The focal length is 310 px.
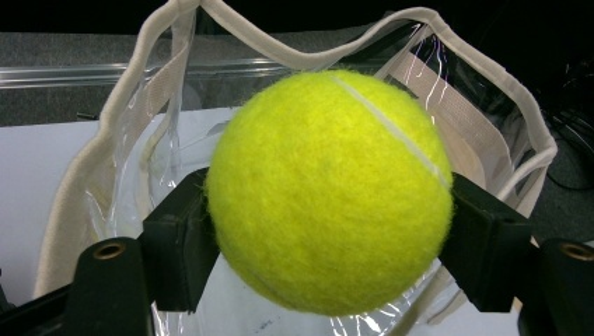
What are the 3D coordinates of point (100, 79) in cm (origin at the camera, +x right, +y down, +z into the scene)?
(-71.6, -32.3, 110.3)

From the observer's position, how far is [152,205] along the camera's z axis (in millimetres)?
287

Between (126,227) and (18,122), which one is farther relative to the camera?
(18,122)

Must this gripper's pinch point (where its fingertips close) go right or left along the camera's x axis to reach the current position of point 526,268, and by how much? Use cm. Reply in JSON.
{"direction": "right", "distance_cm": 4.3}

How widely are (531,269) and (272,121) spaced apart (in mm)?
66

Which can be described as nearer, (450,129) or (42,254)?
(42,254)

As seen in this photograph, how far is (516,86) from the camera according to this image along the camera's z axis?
8.97 inches

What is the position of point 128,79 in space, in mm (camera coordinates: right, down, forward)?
(-57, -30, 102)

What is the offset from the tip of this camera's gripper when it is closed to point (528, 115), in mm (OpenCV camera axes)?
(148, -42, 91)

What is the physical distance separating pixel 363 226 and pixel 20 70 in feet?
4.754

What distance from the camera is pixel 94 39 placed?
117.4 cm

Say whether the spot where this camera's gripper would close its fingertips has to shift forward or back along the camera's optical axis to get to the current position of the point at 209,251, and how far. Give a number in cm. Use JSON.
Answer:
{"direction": "back", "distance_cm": 3.1}

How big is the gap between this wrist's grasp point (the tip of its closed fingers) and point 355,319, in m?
0.221

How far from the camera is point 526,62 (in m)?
1.196

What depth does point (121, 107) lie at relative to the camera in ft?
0.294

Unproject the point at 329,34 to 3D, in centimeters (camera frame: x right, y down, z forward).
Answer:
(14.0, -55.7, 126.8)

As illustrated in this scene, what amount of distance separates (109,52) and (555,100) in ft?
6.411

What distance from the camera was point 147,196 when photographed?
11.38 inches

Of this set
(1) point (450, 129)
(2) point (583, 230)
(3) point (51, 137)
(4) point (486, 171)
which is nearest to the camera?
(4) point (486, 171)

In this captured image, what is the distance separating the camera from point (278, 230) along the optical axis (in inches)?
2.57

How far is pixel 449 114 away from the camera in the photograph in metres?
0.270

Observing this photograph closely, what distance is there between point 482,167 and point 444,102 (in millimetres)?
65

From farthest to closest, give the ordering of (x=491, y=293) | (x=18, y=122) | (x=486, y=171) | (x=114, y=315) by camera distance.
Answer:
(x=18, y=122) > (x=486, y=171) > (x=491, y=293) > (x=114, y=315)

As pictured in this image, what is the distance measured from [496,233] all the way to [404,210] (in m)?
0.024

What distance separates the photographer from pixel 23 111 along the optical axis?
3.281 ft

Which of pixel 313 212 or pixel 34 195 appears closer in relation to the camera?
pixel 313 212

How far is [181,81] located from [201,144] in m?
0.143
